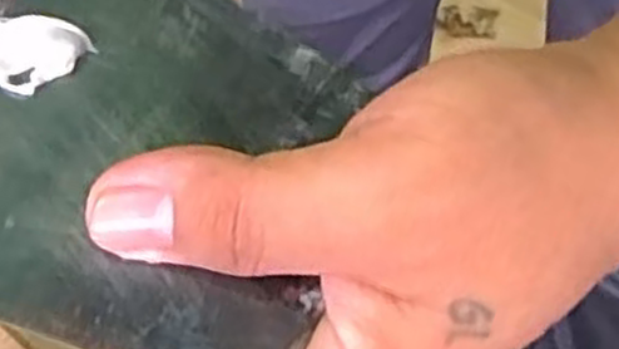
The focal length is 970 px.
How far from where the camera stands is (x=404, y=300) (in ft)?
0.597

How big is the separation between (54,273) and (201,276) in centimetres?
2.9

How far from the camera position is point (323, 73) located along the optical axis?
0.747 feet

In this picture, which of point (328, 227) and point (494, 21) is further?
point (494, 21)

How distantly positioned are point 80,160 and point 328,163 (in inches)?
2.27

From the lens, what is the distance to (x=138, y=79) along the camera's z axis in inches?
8.54

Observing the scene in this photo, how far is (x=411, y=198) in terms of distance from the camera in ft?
0.551

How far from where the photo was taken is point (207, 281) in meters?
0.193

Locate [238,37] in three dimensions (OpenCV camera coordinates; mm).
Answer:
(-17, -32, 228)

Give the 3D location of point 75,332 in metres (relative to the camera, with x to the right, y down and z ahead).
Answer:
(-0.044, 0.030, 0.183)

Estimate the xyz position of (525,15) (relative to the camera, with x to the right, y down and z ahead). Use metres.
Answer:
(0.285, -0.210, 1.288)

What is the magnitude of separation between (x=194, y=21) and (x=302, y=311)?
0.077 metres

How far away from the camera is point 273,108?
0.721ft

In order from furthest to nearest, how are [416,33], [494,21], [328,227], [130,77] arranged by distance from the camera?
[494,21] → [416,33] → [130,77] → [328,227]

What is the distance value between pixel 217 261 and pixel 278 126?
4.4cm

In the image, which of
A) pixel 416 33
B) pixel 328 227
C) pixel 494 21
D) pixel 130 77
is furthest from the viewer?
pixel 494 21

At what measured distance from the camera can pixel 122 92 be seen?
0.701 ft

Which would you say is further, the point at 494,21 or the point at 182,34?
the point at 494,21

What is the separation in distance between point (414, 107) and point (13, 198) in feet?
0.270

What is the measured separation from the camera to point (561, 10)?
55.7 centimetres

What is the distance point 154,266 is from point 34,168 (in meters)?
0.033

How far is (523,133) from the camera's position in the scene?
0.177m

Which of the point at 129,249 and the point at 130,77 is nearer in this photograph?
the point at 129,249
